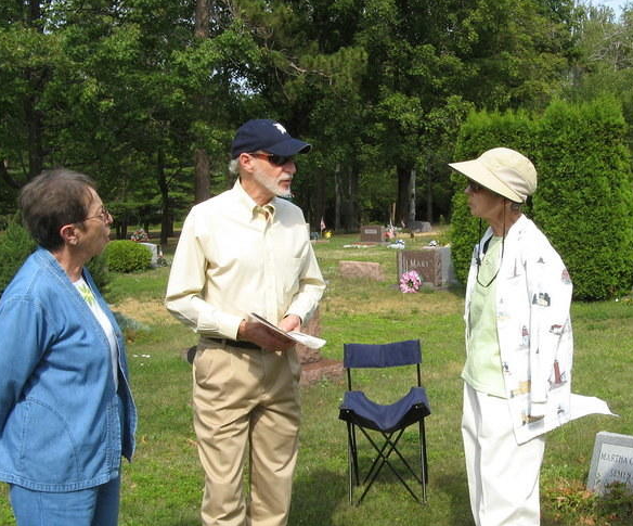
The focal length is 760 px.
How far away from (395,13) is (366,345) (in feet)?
101

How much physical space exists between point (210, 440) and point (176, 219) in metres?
56.5

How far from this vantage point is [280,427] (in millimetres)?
3586

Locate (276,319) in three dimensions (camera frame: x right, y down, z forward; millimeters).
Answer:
(-182, 260, 3522)

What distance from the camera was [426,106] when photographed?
36.1 m

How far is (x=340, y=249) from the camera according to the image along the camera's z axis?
1100 inches

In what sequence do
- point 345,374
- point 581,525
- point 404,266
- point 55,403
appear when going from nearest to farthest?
1. point 55,403
2. point 581,525
3. point 345,374
4. point 404,266

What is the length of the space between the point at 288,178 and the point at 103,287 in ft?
25.5

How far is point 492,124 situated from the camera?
14222mm

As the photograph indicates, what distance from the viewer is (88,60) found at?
24129 millimetres

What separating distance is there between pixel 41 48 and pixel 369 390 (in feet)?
61.9

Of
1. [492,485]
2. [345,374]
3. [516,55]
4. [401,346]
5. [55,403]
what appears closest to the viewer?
[55,403]

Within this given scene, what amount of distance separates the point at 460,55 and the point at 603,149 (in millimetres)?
24758

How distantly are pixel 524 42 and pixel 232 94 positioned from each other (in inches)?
644

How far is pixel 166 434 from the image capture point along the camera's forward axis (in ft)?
21.2

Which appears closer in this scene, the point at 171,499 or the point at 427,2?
the point at 171,499

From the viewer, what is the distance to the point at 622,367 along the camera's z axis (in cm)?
851

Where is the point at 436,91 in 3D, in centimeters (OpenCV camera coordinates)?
(566, -809, 3603)

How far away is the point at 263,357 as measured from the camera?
3483mm

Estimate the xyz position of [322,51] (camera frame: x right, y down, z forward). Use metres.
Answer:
(0.29, -10.06, 36.39)

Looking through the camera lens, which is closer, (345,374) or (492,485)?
(492,485)

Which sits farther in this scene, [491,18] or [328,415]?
[491,18]

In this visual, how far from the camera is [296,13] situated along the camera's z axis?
34917mm
